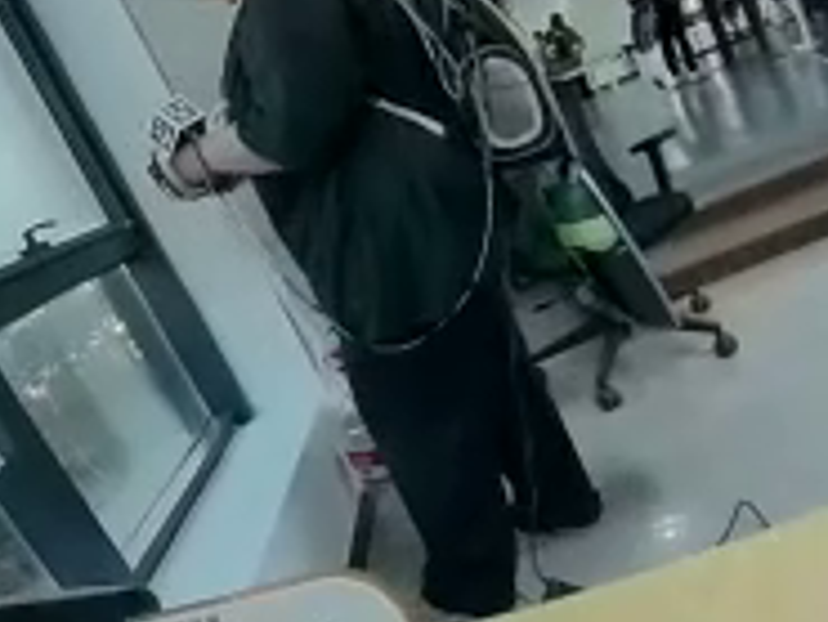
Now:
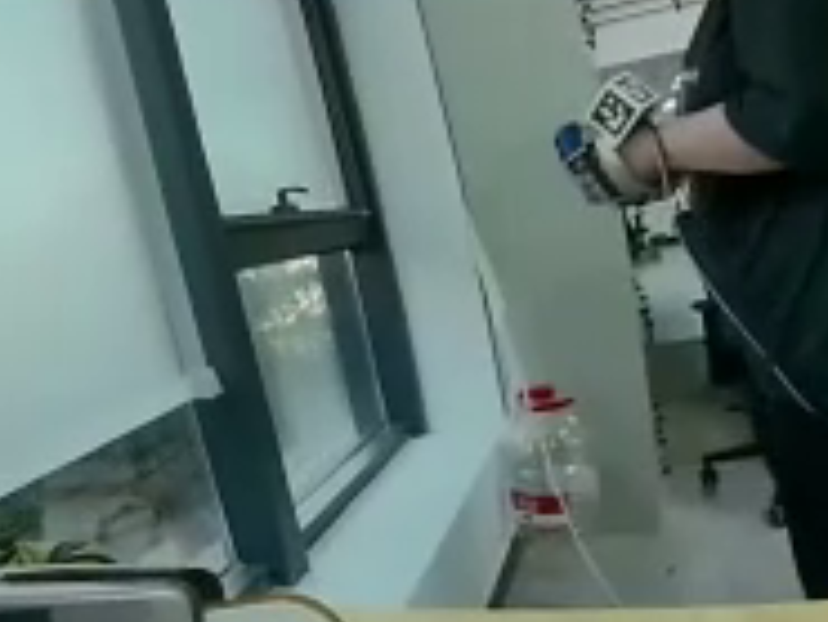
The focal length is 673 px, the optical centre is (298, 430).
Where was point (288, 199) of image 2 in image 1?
[37, 237]
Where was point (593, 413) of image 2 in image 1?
hidden
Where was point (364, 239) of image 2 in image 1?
[135, 249]
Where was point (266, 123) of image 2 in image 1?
[0, 164]
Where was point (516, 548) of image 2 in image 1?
[367, 505]
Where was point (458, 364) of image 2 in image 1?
[261, 343]
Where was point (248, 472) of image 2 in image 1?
[62, 528]
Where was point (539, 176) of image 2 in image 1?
hidden
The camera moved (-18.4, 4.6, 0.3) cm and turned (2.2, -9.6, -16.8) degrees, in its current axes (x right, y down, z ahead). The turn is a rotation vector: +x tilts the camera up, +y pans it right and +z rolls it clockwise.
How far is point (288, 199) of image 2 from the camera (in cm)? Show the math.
Match in image 1: (37, 237)
Lens distortion: too large to triangulate
Depth by eye ≈ 160.0 cm
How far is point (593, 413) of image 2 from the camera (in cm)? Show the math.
Match in image 1: hidden, so can't triangulate
Depth by eye ≈ 182.5 cm
